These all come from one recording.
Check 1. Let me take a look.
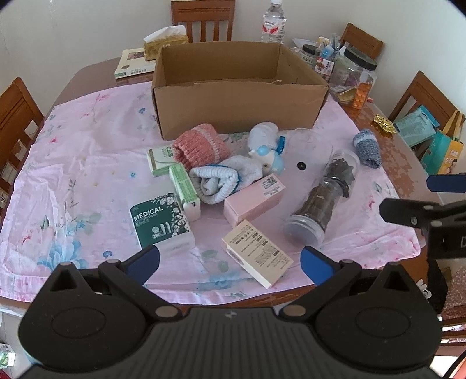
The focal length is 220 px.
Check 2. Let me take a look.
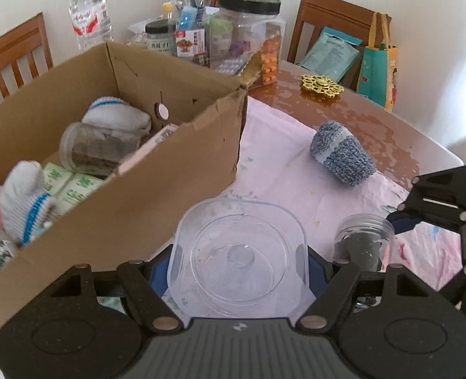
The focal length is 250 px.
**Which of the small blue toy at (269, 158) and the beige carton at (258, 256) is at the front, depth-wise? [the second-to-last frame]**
beige carton

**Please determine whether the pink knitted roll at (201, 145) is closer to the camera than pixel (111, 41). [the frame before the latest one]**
Yes.

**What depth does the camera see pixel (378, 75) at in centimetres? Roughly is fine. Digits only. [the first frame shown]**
98

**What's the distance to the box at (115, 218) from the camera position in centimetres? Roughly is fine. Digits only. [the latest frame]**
13

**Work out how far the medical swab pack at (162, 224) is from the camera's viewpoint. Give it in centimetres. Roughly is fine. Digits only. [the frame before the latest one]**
23

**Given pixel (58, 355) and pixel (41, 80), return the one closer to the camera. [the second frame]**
pixel (58, 355)

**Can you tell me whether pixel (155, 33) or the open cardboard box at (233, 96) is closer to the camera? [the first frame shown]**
open cardboard box at (233, 96)

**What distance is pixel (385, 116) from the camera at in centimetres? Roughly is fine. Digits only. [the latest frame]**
36

